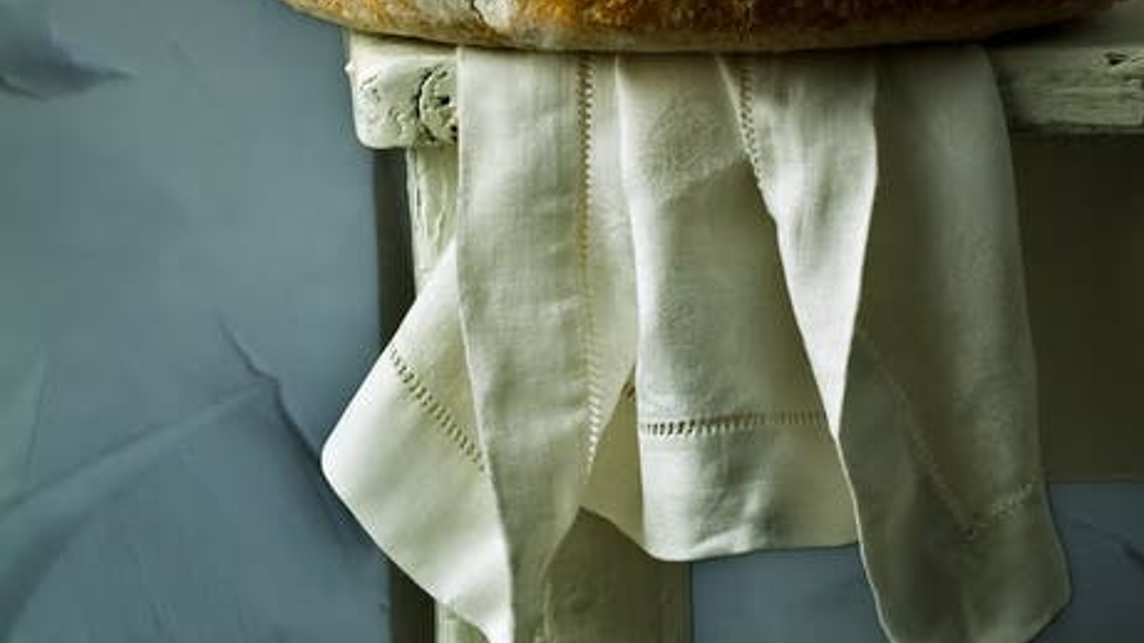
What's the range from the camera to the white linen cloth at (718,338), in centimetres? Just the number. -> 103.7
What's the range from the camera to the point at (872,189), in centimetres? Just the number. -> 103.2
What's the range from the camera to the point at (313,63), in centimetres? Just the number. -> 170.0
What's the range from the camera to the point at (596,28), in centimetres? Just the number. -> 103.1
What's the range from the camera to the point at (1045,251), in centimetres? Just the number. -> 108.7
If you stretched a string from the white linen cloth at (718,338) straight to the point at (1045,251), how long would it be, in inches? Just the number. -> 3.9
